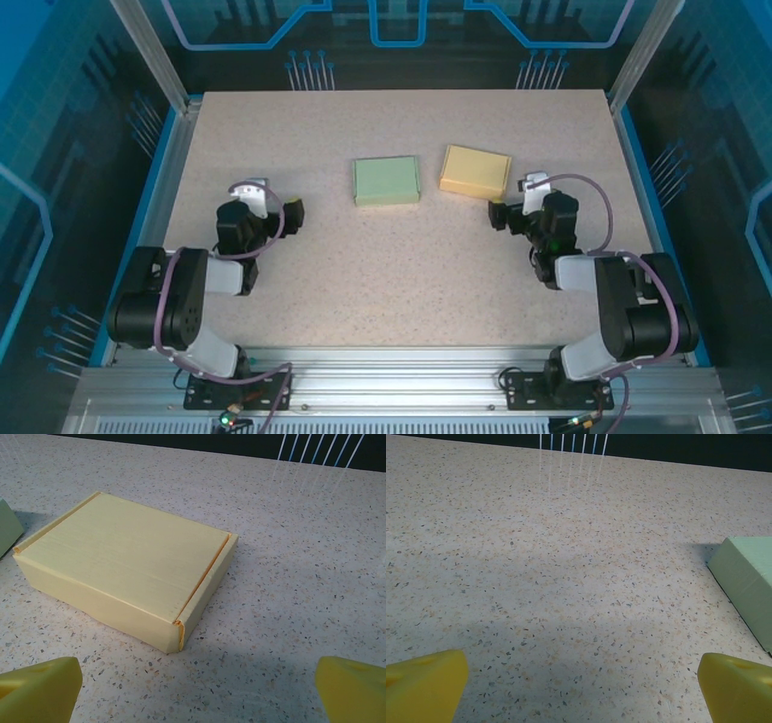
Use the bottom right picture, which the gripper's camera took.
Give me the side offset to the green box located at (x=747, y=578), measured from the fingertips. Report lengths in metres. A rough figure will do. 0.15 right
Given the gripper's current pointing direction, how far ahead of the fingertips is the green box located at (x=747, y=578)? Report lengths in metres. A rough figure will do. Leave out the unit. 0.12
